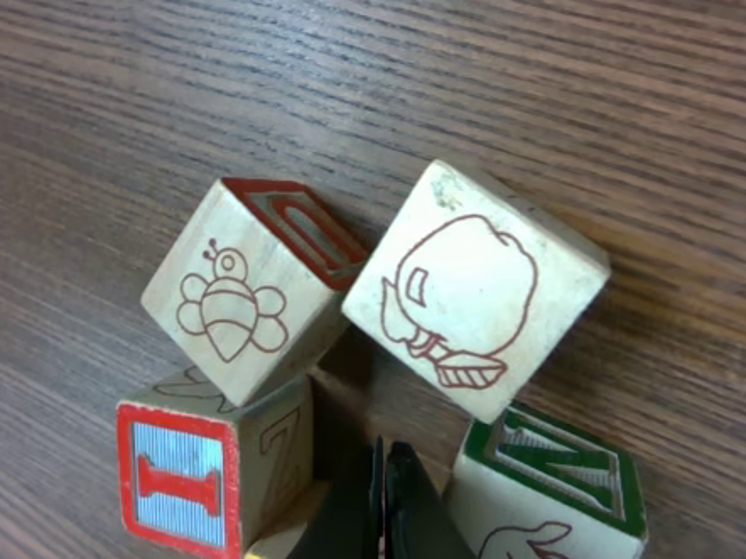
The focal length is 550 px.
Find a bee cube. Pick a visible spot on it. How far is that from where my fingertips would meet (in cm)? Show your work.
Where the fingertips would meet: at (381, 468), depth ~ 9.5 cm
Bee cube: at (262, 262), depth ~ 9.2 cm
Forward = object depth - fingertip depth = 9.2 - 9.5 = -0.3 cm
Right of the fingertips ~ -2.0 cm
Down from the fingertips ~ -3.6 cm
Straight-line distance = sqrt(forward**2 + right**2 + down**2) = sqrt((-0.3)**2 + (-2.0)**2 + (-3.6)**2) = 4.1 cm
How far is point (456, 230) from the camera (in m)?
0.080
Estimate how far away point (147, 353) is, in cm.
14.4
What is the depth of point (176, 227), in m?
0.135
